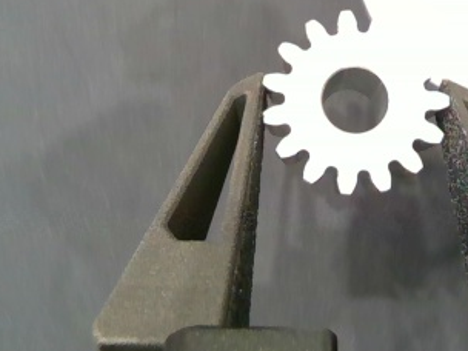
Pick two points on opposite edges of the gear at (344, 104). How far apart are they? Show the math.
Real size ≈ 3.4 cm
Edges: (292, 43), (394, 161)
Apparent size = sqrt((394 - 292)^2 + (161 - 43)^2) = 156 px
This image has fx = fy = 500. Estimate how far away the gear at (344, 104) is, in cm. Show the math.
Depth = focal length * real size / apparent size = 500 * 3.4 / 156 = 10.9 cm
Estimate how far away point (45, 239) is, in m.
0.198
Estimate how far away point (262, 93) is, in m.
0.109
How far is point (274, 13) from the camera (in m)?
0.213
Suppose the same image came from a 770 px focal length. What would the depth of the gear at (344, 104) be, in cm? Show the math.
Depth = focal length * real size / apparent size = 770 * 3.4 / 156 = 16.8 cm
